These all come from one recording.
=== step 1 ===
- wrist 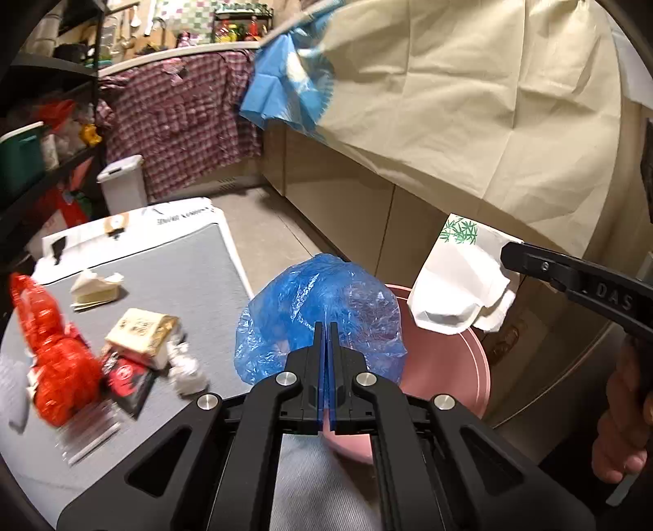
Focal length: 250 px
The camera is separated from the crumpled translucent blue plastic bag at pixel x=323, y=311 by 13.8 centimeters.
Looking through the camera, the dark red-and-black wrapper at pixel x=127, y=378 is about 16.5 centimeters away.
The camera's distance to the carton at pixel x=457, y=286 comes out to 16.7 centimeters.
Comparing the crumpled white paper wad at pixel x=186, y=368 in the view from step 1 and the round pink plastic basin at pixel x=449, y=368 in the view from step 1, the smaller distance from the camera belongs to the crumpled white paper wad.
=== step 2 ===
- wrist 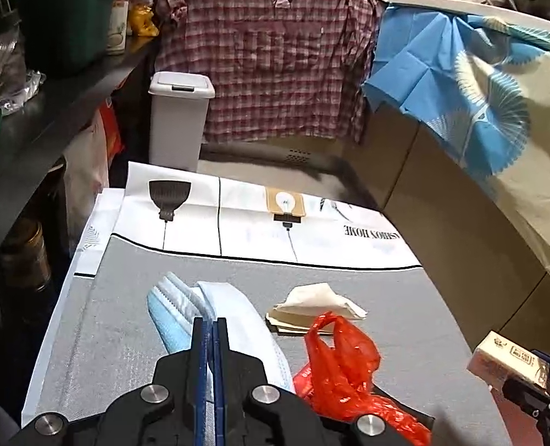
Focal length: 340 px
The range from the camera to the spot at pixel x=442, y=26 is 77.2 centimeters.
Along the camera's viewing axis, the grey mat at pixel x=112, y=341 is 24.3 centimeters out.
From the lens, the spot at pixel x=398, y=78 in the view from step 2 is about 88.8 centimeters away.
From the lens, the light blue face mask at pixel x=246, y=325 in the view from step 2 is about 12.2 centimeters away.
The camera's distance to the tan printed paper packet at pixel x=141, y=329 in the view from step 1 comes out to 18.5 centimeters.
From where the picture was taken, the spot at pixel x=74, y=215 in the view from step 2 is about 53.1 centimeters away.
